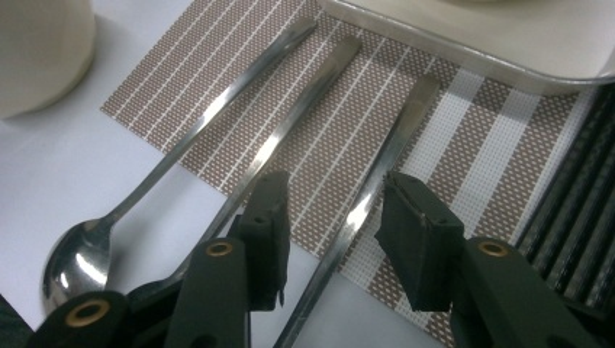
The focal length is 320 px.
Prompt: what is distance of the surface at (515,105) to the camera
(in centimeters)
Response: Roughly 12.8cm.

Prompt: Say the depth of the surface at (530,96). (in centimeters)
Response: Somewhere near 12.9cm.

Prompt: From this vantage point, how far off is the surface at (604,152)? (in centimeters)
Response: Looks like 11.3cm.

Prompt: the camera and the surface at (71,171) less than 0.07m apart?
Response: Nope

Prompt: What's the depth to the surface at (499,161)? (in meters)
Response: About 0.122m from the camera.

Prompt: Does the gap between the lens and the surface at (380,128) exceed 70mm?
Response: Yep

